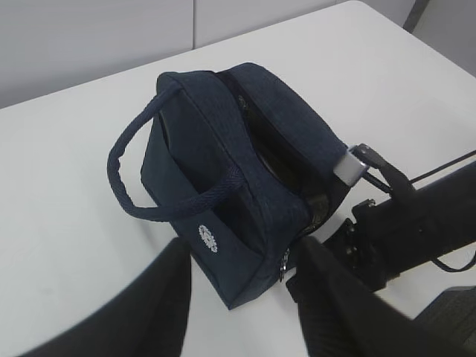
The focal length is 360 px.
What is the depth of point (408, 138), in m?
0.610
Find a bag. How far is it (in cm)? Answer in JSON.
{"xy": [242, 158], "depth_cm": 29.4}
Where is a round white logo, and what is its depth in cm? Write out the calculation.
Location: (207, 237)
Endpoints: (200, 226), (216, 251)
Apparent span = √((216 − 200)² + (251 − 226)²) = 30 px
True span ≈ 2.9 cm
Depth = focal length × true span ÷ apparent span = 360 × 2.9 ÷ 30 = 34.8 cm
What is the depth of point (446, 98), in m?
0.686
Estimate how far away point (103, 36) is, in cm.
56.9
